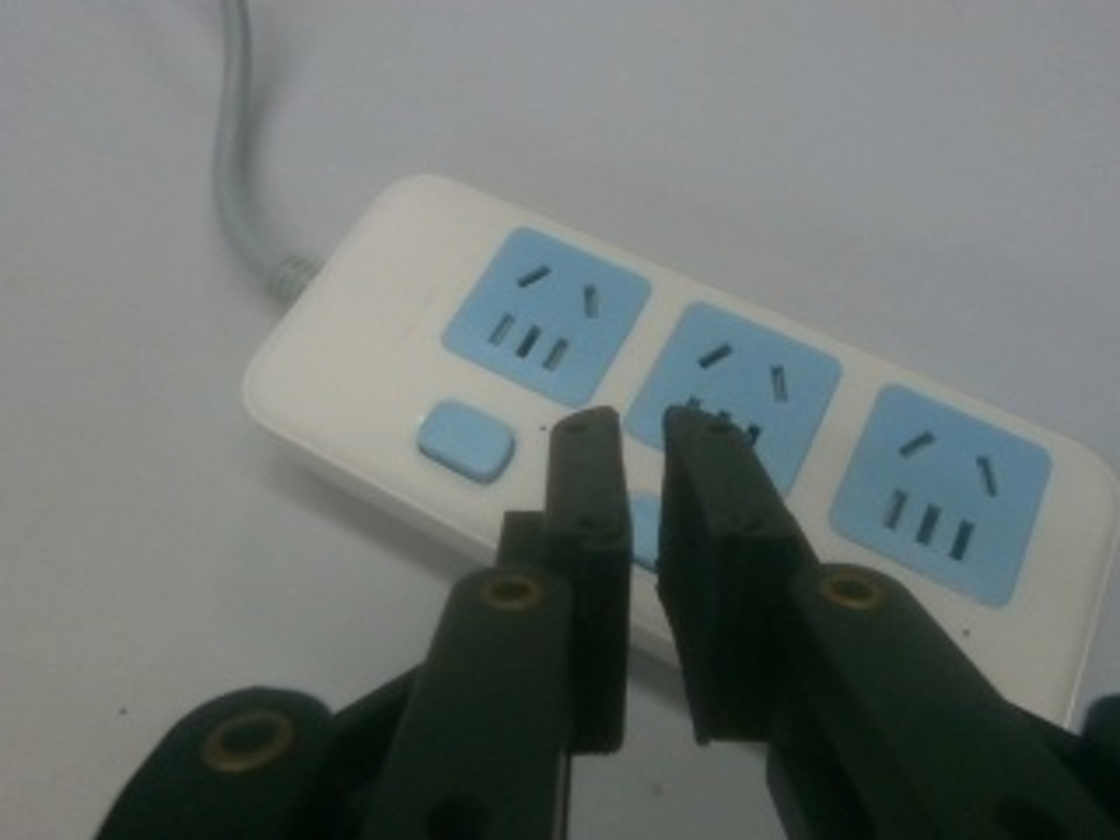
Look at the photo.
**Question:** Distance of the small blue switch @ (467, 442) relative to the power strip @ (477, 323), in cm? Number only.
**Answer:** 2.7

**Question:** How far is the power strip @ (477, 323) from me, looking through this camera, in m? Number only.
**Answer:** 0.157

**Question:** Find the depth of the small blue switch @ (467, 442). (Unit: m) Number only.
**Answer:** 0.146

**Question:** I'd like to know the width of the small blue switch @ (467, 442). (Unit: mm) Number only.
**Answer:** 13

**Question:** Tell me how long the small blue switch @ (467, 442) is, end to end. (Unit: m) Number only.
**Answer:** 0.019

